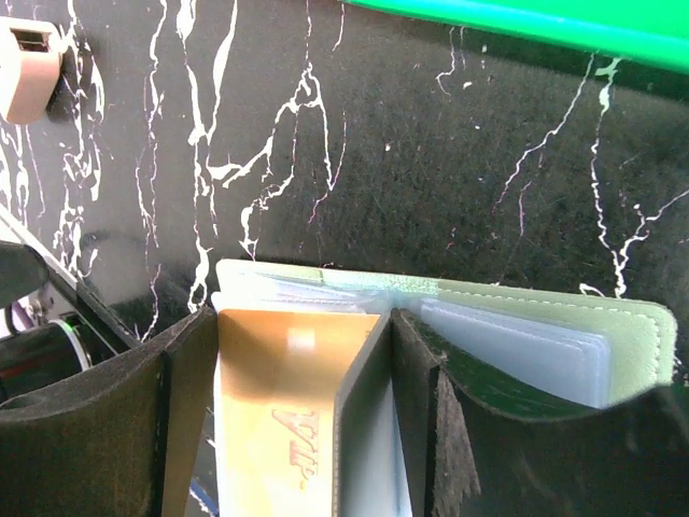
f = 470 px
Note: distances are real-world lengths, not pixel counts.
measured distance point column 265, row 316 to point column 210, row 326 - 0.7 in.
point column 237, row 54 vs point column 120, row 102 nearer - Point column 237, row 54.
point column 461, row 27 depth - 4.8 in.
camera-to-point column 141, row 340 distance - 10.9 in.
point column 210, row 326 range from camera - 5.3 in.
